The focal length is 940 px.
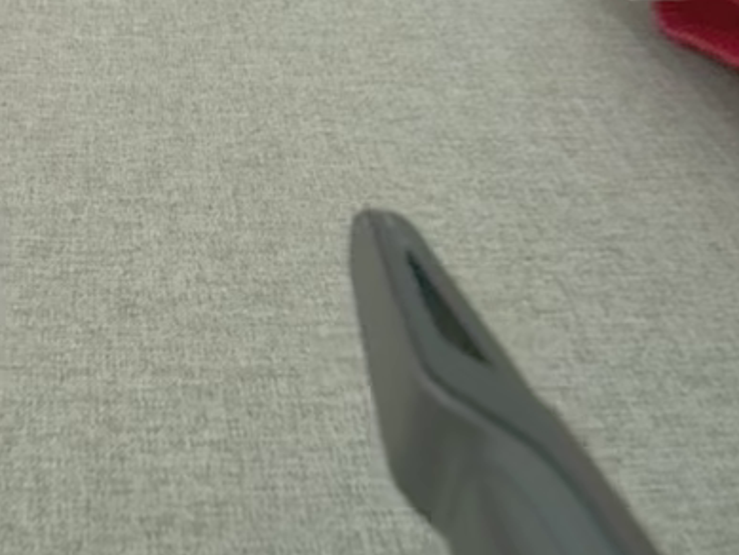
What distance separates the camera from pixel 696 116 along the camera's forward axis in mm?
281

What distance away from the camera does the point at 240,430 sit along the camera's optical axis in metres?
0.177

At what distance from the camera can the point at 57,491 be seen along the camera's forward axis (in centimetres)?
16.1

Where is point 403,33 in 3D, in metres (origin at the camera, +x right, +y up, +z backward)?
(0.010, 0.074, -0.287)

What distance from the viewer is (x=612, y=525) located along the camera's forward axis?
0.076 m

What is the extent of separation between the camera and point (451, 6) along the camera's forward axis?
12.03 inches

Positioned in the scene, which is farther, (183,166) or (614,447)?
(183,166)

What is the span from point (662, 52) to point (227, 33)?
0.435ft

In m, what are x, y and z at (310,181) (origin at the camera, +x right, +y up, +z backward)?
(-0.014, 0.023, -0.229)

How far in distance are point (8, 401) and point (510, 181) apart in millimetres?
135

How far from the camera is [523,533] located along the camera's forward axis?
0.076 metres

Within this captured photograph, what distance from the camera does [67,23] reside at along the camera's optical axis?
0.847ft

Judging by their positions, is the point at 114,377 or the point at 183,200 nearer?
the point at 114,377

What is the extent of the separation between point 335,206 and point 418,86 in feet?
0.198

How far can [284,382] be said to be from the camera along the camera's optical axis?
0.612 ft

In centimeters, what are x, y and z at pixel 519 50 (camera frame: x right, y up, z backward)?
(4.4, 6.8, -29.1)

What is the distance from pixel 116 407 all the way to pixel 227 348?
0.026 meters

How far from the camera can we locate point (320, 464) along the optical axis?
177mm

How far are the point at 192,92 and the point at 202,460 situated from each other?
4.40 inches

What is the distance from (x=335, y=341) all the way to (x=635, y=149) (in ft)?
0.366
